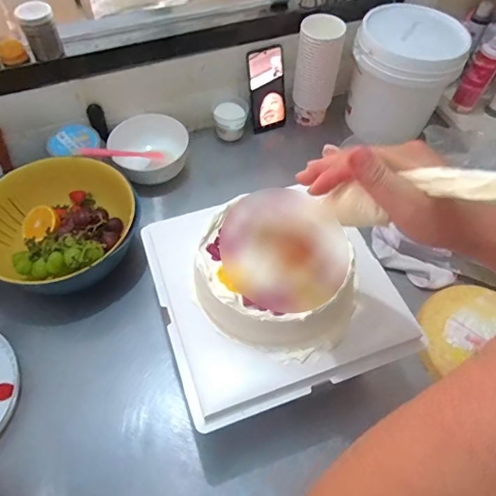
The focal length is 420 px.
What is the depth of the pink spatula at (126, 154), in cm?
78.7
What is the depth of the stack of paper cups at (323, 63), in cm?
86.5
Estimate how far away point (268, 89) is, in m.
0.869
